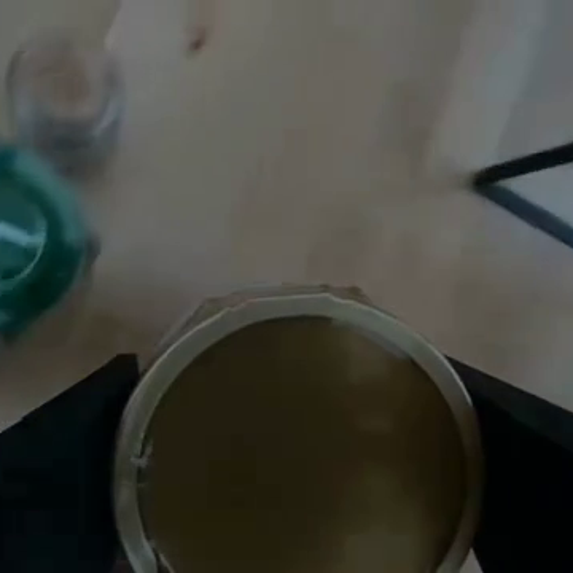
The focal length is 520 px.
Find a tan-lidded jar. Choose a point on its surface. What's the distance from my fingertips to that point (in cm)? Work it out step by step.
Where the fingertips would meet: at (284, 376), depth ≈ 10.9 cm
Tan-lidded jar: at (298, 446), depth ≈ 7.9 cm
Ahead = object depth − fingertip depth = 7.9 − 10.9 = -3.0 cm
Right of the fingertips ≈ -0.1 cm
Down from the fingertips ≈ 0.6 cm
Total distance = √(ahead² + right² + down²) = √((-3.0)² + (-0.1)² + 0.6²) = 3.1 cm
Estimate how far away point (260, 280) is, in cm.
25.5
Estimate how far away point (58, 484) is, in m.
0.06
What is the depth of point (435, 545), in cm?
8.2
